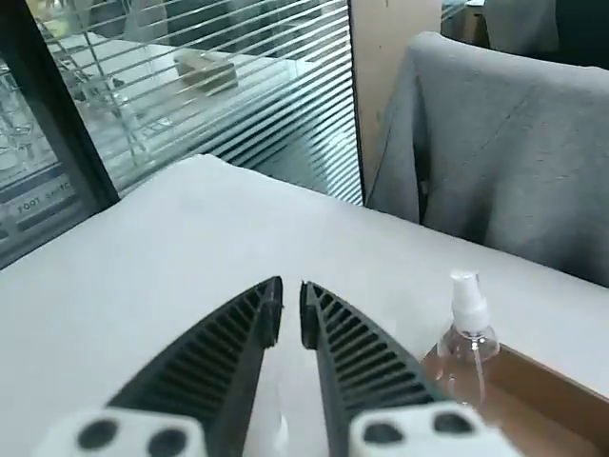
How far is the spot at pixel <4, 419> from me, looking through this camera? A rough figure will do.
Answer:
0.41 metres, roughly.
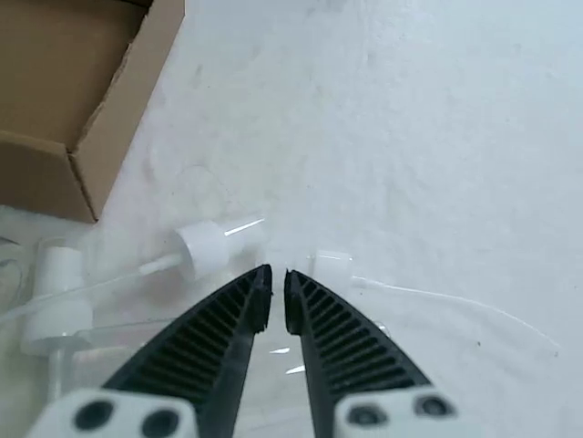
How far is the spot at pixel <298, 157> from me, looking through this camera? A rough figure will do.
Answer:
0.25 metres, roughly.
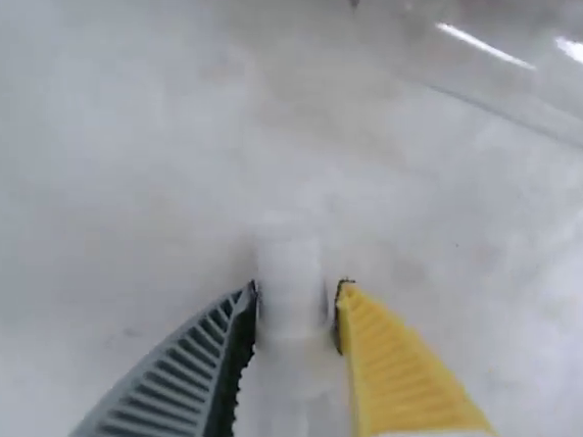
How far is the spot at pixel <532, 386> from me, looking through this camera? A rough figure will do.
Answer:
0.15 metres, roughly.
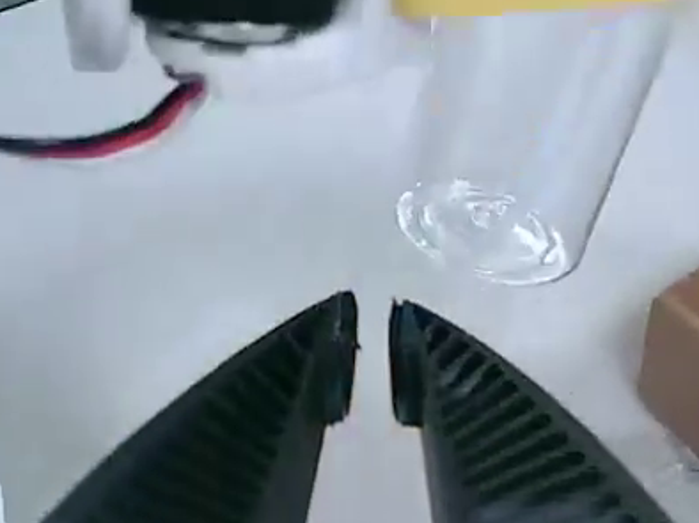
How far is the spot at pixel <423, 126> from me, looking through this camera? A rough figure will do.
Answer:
0.48 metres, roughly.
